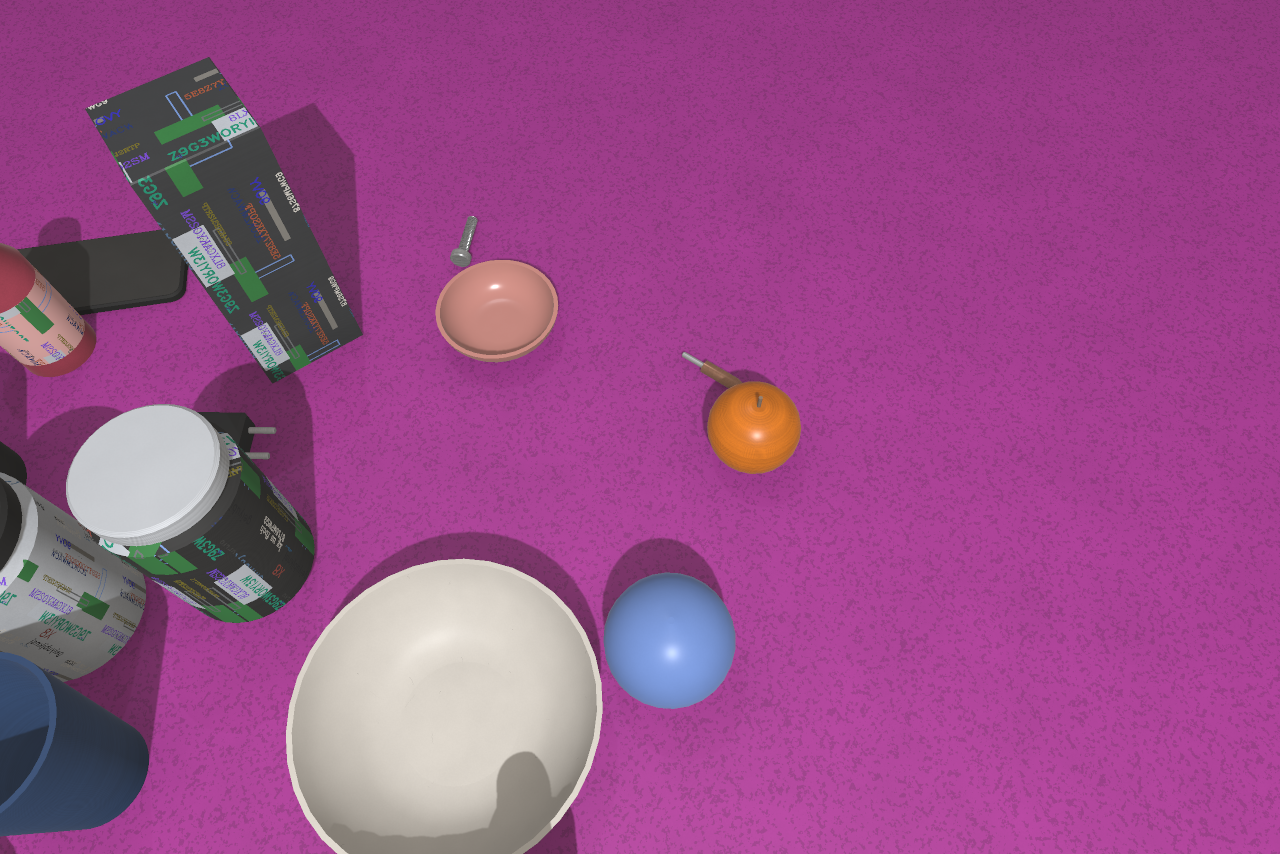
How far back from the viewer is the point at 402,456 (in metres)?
0.577

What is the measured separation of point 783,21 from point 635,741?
64.3 cm

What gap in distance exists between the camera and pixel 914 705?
0.497 metres

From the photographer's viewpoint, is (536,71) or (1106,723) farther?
(536,71)

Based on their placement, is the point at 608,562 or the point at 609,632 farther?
the point at 608,562

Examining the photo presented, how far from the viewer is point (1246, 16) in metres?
0.793

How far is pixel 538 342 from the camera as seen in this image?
591mm

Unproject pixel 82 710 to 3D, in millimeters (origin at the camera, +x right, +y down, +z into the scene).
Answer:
(-272, 138, 420)

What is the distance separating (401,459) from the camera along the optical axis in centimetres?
57.6

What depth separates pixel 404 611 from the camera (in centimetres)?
50.1

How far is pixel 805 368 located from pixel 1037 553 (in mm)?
192

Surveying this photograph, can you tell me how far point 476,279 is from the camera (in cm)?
62.9

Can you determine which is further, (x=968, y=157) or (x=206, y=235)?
(x=968, y=157)

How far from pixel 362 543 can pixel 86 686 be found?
17.3 cm

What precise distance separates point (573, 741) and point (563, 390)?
0.238m

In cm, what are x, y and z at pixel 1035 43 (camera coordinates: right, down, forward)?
(35.6, -34.5, 77.6)

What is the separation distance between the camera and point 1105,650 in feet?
1.681

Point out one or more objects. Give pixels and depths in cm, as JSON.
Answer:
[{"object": "jar", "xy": [190, 512], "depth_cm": 41.2}, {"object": "box", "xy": [228, 213], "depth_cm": 48.3}]
